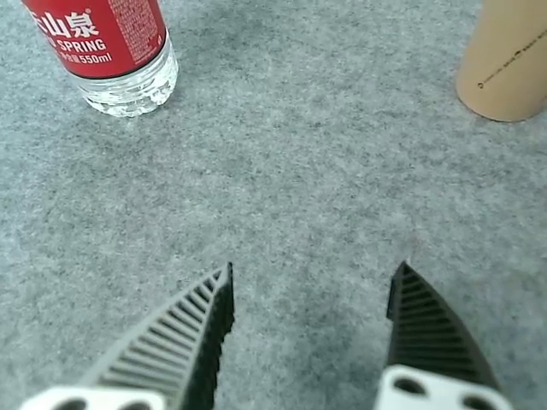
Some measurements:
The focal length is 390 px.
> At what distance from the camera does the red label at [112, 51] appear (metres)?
About 0.185 metres.
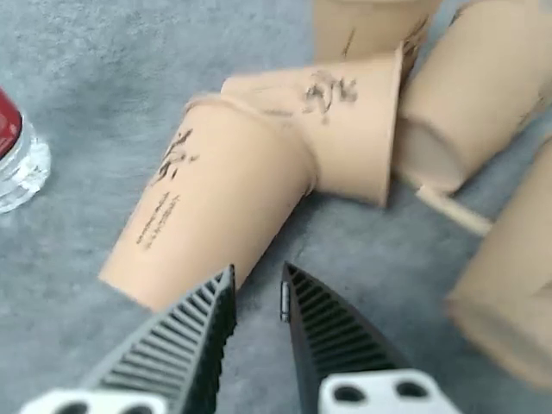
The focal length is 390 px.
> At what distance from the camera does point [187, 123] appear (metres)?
About 0.163 metres.
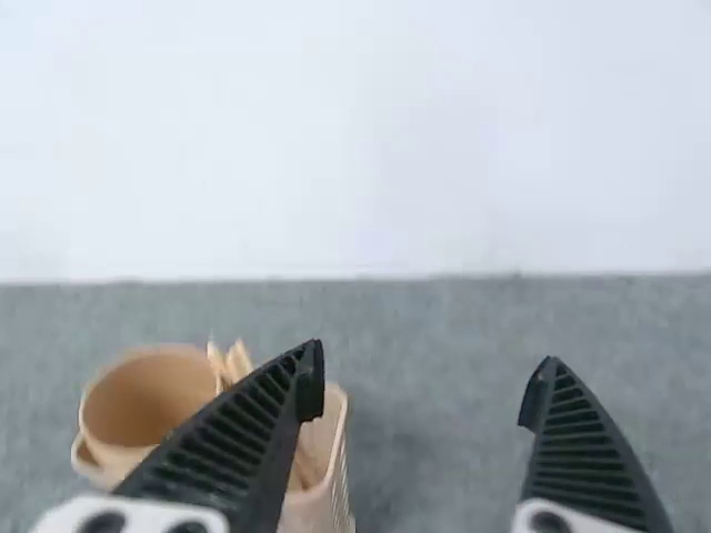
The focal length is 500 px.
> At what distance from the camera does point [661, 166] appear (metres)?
About 0.561 metres.
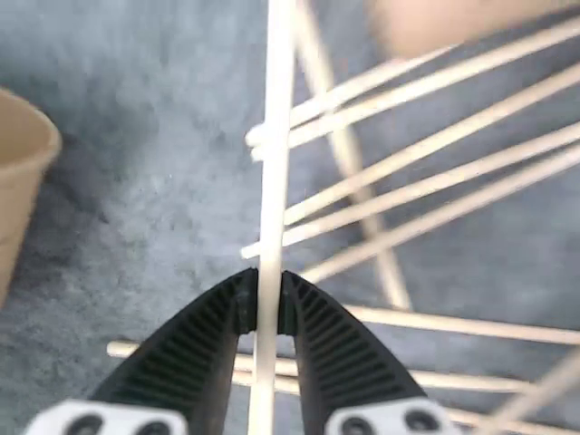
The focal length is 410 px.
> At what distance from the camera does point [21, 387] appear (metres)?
About 0.190 metres.
